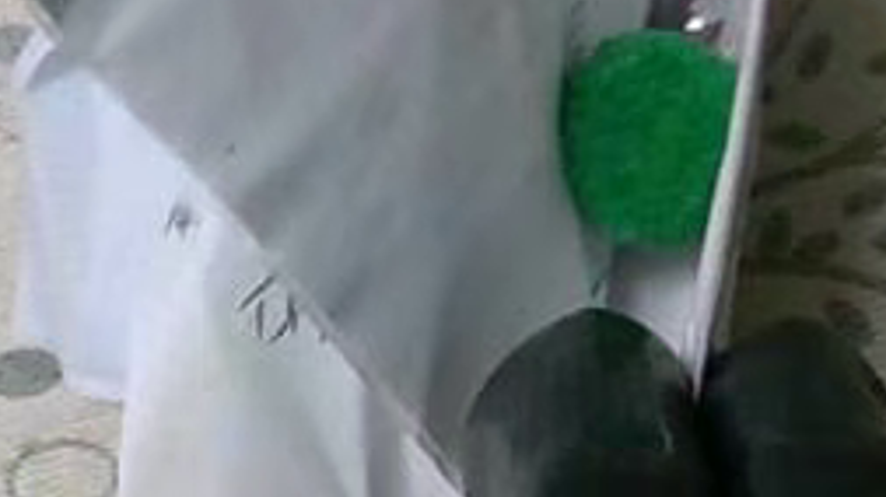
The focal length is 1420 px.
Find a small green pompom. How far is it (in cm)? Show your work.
Pixel: (649, 134)
Opposite edges: (646, 29), (646, 253)
Size in the image = 253 - 29 = 224 px
Physical size ≈ 2.0 cm
Distance = focal length · physical size / size in the image = 1420 · 2.0 / 224 = 12.7 cm
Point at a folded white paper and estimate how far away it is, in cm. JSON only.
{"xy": [358, 89], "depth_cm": 11.3}
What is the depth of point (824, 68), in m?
0.135
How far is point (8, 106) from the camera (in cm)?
15.7
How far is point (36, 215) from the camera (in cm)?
14.9
